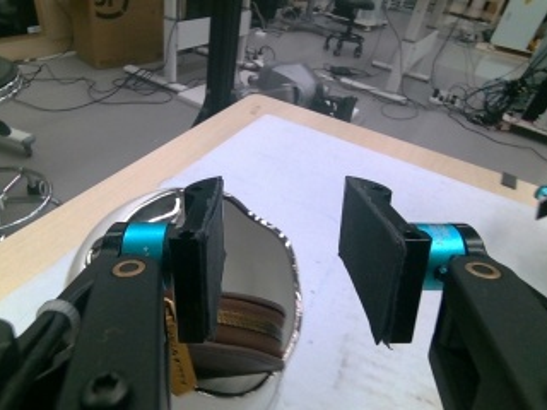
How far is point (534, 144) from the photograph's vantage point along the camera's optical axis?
242.7cm

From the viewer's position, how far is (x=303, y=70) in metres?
2.001

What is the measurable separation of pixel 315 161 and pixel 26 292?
0.370 m

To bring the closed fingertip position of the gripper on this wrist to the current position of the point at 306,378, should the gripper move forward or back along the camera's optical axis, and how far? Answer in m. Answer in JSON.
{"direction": "forward", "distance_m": 0.150}

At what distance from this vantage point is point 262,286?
0.801 feet

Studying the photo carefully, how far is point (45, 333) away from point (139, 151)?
1.641 metres

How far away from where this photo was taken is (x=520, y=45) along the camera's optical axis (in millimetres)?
3990

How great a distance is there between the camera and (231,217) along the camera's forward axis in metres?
0.254

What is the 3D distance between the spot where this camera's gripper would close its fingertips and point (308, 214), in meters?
0.305

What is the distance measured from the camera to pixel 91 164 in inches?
57.02

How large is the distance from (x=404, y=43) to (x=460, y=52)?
4.934 feet

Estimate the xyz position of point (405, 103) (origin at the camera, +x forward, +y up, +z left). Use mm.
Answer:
(2582, 694, -898)

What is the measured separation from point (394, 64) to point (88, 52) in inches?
78.62

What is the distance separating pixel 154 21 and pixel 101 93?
27.53 inches

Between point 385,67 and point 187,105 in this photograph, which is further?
point 385,67

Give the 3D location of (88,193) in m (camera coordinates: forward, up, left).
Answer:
(0.405, 0.013, 0.209)

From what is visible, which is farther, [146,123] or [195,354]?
[146,123]

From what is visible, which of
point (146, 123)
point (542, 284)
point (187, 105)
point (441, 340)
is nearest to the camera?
point (441, 340)

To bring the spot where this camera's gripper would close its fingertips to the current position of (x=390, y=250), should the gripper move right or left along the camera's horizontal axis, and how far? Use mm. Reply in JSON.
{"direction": "right", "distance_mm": 23}

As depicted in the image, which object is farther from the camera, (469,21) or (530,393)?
(469,21)

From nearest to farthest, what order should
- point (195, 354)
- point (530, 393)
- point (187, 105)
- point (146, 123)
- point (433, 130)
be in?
point (530, 393)
point (195, 354)
point (146, 123)
point (187, 105)
point (433, 130)

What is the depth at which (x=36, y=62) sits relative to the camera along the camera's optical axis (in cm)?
213.5

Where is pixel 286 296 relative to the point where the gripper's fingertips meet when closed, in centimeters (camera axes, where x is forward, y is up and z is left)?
(11.9, -5.0, -0.5)

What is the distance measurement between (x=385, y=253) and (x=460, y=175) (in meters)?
0.564

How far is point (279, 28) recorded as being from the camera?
11.790 feet

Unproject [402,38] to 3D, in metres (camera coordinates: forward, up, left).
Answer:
(2.482, 1.097, -0.844)

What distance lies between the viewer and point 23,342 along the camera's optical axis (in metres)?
0.055
